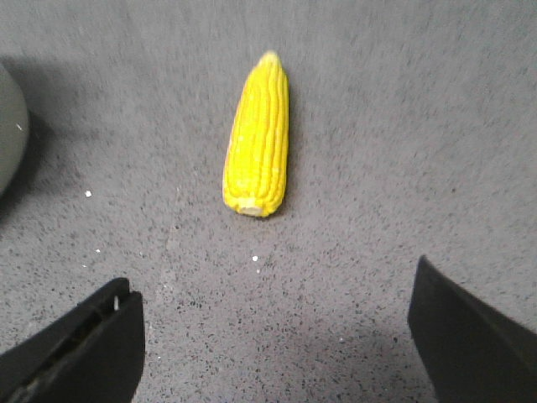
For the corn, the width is 1.9 in.
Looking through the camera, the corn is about 12.9 in away.
